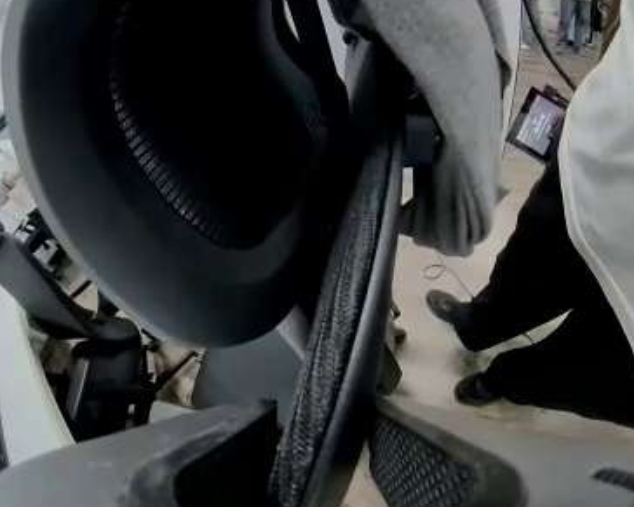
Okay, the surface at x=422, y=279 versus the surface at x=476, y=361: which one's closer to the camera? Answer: surface at x=476, y=361
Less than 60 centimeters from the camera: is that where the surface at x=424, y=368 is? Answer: nope
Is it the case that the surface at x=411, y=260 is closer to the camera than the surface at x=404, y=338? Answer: nope
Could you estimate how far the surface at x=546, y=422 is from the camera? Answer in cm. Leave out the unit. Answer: 73.7
